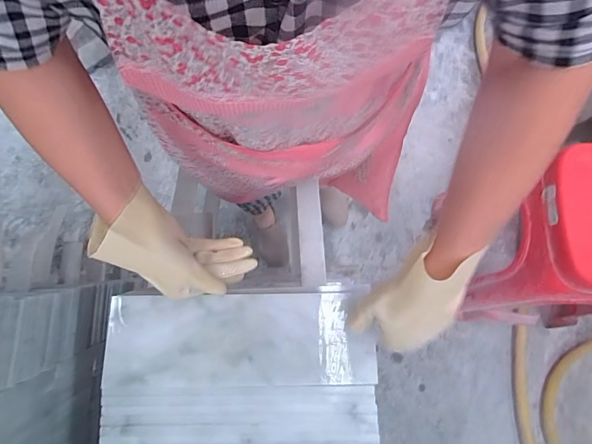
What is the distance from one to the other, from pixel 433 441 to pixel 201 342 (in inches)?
35.20

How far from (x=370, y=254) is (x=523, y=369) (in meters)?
0.525

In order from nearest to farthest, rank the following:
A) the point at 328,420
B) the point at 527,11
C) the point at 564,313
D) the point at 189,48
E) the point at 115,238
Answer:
the point at 189,48 < the point at 527,11 < the point at 115,238 < the point at 328,420 < the point at 564,313

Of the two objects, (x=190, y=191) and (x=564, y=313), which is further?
(x=564, y=313)

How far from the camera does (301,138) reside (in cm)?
38.0

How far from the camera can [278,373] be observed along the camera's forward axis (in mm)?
423

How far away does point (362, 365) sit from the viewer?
421mm

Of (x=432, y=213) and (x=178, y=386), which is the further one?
(x=432, y=213)

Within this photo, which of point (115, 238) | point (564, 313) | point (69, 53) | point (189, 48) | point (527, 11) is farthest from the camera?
point (564, 313)

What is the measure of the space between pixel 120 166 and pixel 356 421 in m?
0.361

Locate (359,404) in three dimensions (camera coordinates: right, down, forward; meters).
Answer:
(0.071, 0.203, 0.424)

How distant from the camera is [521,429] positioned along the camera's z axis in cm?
104.1

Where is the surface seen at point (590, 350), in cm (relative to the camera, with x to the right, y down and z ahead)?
(84.3, 37.0, 109.1)

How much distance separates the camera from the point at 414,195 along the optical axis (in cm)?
120.5

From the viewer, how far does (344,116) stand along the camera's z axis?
36.1 centimetres

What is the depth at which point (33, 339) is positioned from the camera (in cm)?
47.9

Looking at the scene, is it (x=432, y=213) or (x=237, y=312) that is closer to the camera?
(x=237, y=312)

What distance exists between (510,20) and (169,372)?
0.439m

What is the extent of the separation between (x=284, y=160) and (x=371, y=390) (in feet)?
0.907

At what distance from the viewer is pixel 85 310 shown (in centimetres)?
60.4

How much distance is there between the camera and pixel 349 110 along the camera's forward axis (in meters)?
0.354

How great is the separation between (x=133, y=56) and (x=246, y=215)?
0.931 metres

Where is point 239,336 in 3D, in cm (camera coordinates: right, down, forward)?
(-6.4, 13.1, 43.6)
